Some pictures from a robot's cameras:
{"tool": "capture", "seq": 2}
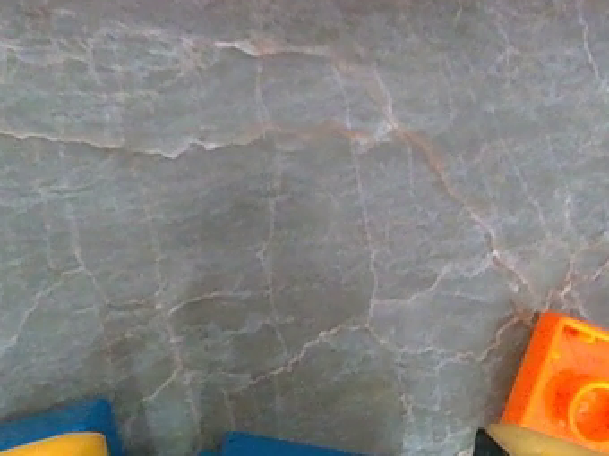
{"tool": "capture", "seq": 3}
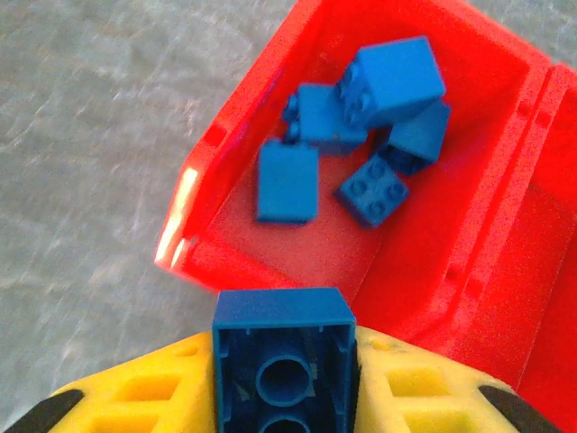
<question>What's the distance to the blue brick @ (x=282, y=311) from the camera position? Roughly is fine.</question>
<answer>8 centimetres</answer>
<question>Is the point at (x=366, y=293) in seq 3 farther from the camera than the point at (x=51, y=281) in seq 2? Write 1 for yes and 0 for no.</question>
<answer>1</answer>
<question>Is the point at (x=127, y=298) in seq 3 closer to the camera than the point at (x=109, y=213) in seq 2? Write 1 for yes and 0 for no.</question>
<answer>0</answer>
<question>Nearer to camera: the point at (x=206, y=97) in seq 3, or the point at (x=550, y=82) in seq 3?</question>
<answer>the point at (x=550, y=82) in seq 3</answer>
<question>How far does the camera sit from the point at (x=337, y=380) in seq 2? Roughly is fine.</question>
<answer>15 centimetres</answer>
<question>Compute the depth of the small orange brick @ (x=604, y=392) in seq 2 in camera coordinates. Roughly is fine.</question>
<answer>14 centimetres</answer>
